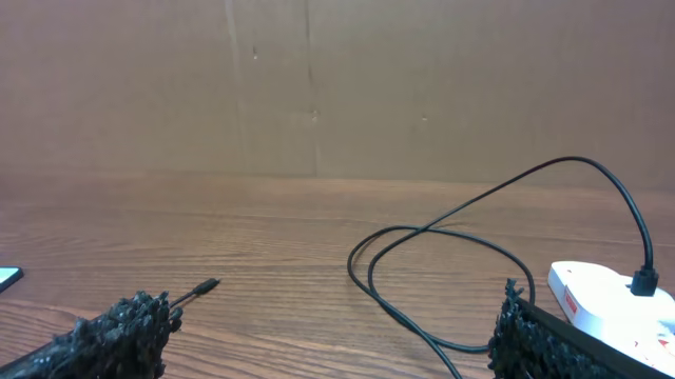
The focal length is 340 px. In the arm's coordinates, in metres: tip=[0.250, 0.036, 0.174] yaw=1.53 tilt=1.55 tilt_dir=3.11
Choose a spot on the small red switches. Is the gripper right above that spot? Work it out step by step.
Small red switches: pixel (570, 306)
Going straight down, the gripper lands: below the picture
Offset right in the picture ≈ 0.196 m
Offset up in the picture ≈ 0.151 m
Picture right, in the arm's axes = (cos(yaw), sin(yaw)) = (cos(1.53), sin(1.53)) = (0.041, 0.999)
Picture up, in the arm's axes = (-sin(yaw), cos(yaw)) = (-0.999, 0.041)
Move = offset right · picture right + offset up · picture up = 0.196 · (0.041, 0.999) + 0.151 · (-0.999, 0.041) = (-0.143, 0.202) m
New position = tip + move = (0.250, 0.036) + (-0.143, 0.202) = (0.107, 0.238) m
Distance to move = √((-0.143)² + 0.202²) = 0.247 m
Lined up (within 0.02 m)? 0.247 ≥ 0.02, so no
